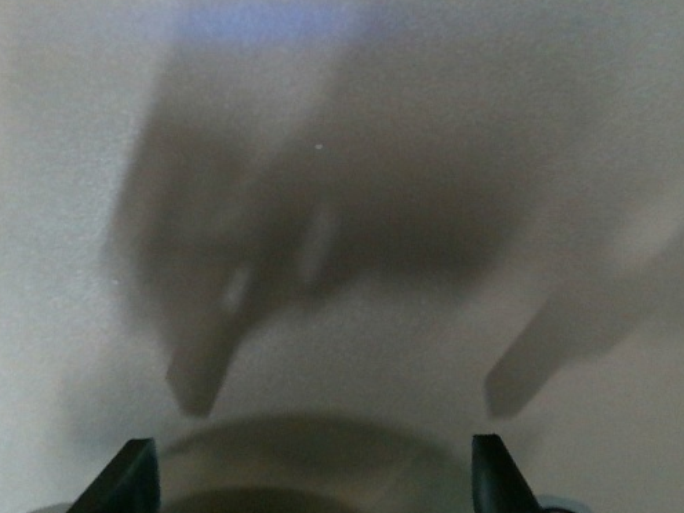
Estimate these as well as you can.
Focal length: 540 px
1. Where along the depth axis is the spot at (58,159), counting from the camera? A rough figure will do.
12 cm.
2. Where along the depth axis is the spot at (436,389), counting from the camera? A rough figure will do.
15 cm.
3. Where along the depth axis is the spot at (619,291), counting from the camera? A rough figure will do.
14 cm.
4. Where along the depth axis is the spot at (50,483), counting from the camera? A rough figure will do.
18 cm.
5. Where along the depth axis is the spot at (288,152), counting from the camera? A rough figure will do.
12 cm.
